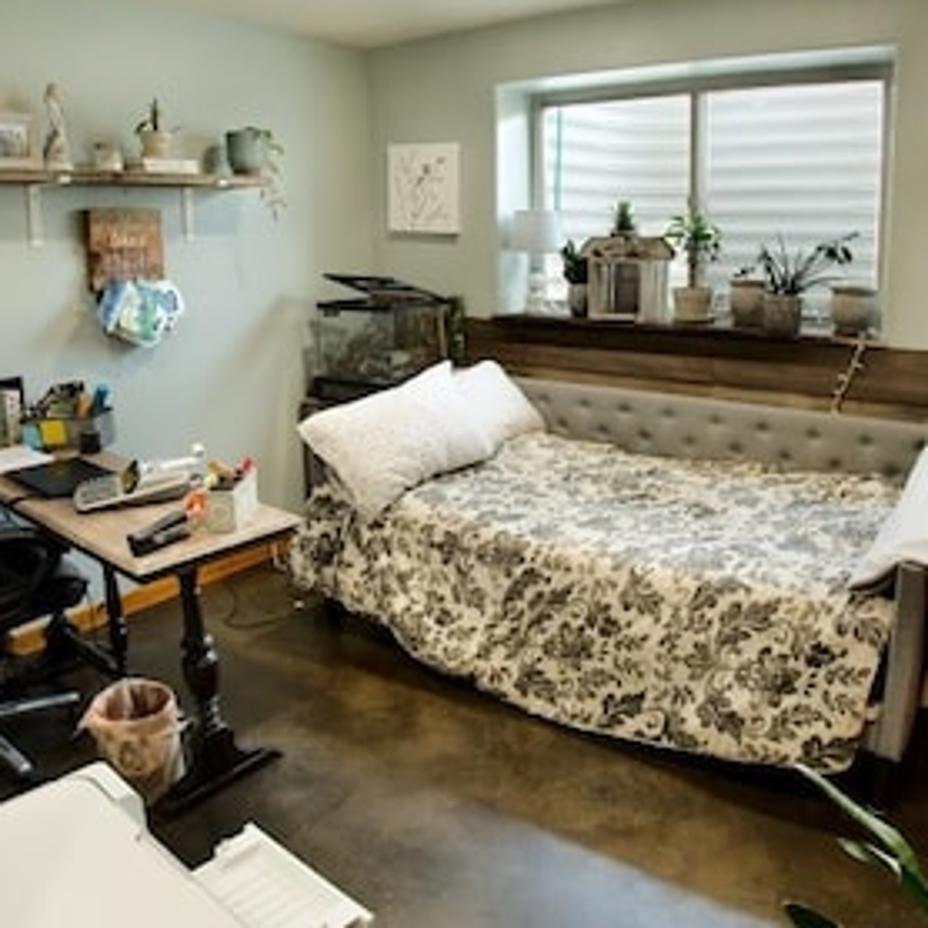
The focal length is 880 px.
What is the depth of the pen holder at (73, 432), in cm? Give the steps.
Edge pixels: (23, 433), (114, 431)
Physical span ≈ 33.0 cm
Span in pixels = √((114 - 23)² + (433 - 431)²) = 91 px
Distance from the camera = focal length · physical span / span in pixels = 880 · 33.0 / 91 = 319.1 cm
